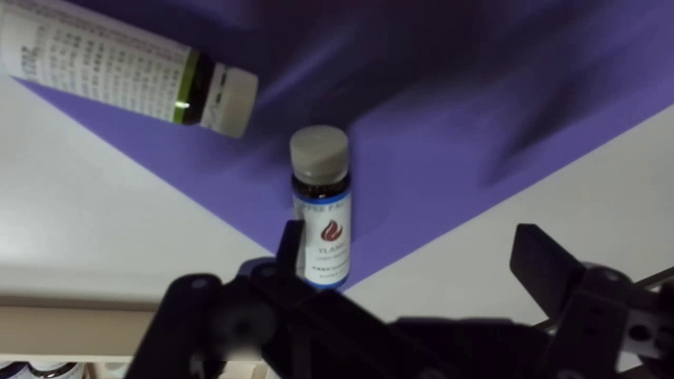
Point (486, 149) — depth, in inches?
7.1
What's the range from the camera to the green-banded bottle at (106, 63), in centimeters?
11.2
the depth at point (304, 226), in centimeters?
15.0
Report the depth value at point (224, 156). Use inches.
6.3
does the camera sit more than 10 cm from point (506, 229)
Yes.
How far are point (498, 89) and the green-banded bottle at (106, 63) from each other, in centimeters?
14.2
